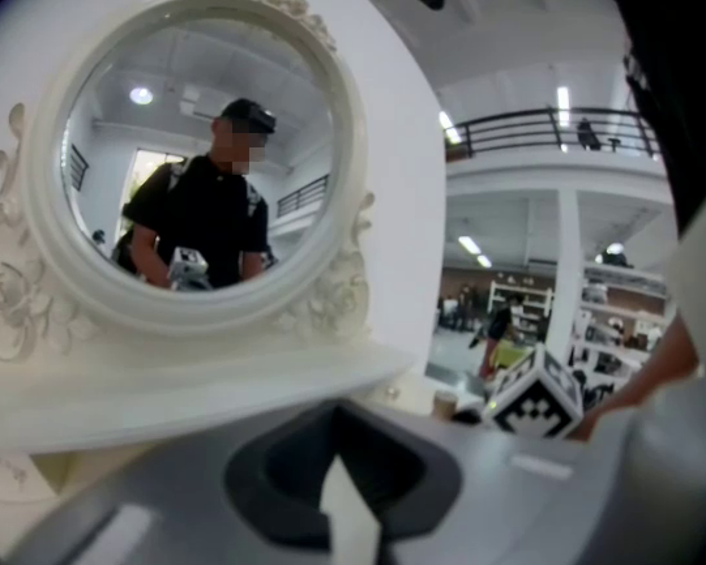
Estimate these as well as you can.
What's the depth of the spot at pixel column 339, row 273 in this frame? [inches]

14.5 inches

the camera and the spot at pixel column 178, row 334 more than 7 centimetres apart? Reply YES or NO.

YES

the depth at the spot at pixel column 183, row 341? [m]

0.186 metres

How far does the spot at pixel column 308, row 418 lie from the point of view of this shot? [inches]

3.0 inches

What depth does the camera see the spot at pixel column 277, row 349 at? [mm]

288 millimetres

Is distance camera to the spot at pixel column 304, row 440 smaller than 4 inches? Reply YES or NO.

YES

